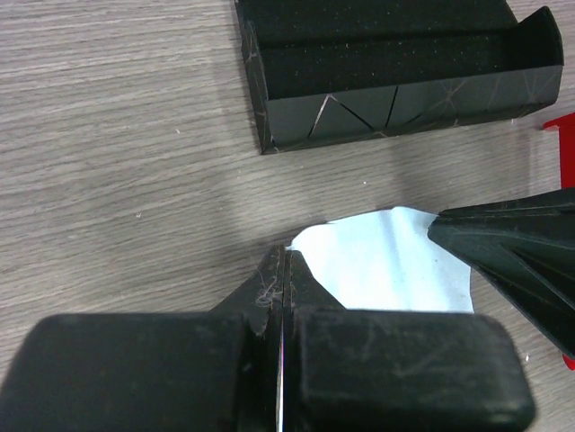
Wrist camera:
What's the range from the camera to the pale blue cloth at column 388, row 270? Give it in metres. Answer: 0.185 metres
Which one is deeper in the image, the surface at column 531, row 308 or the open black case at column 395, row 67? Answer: The open black case at column 395, row 67
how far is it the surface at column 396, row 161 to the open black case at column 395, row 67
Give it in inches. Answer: 2.0 inches
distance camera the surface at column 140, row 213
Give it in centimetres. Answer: 15.7 centimetres
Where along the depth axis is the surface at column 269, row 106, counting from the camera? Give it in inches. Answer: 5.5 inches
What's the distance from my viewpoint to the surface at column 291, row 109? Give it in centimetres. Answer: 14.4 centimetres
